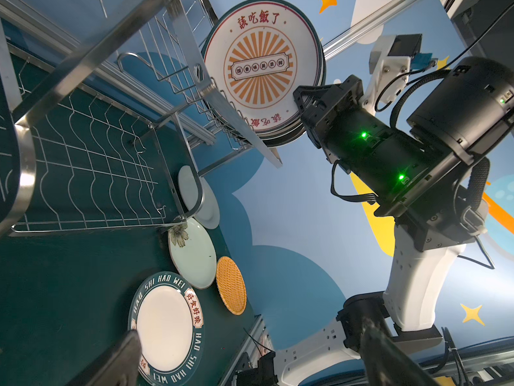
### How far off is the dish rack near [75, 164] from the hand's fingertips? Roughly is fine.
44 cm.

